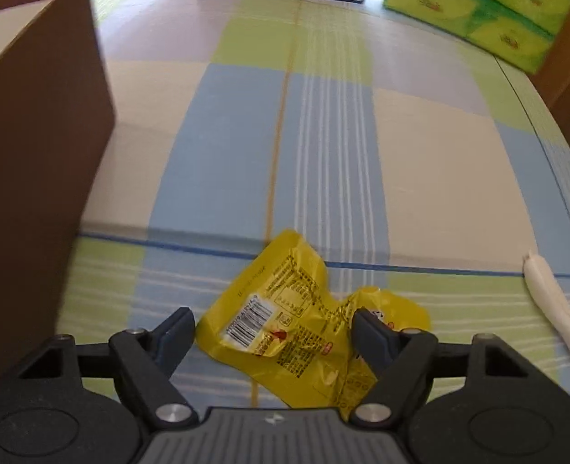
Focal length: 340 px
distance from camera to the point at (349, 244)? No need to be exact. approximately 203 millimetres
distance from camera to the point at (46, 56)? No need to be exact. approximately 110 millimetres
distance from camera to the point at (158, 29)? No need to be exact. approximately 287 millimetres
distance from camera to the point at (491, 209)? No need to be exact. approximately 238 millimetres
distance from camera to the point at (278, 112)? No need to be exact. approximately 247 millimetres
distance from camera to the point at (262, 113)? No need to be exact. approximately 244 millimetres
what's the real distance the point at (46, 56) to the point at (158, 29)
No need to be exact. approximately 219 millimetres
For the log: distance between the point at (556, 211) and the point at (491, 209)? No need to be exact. approximately 102 millimetres
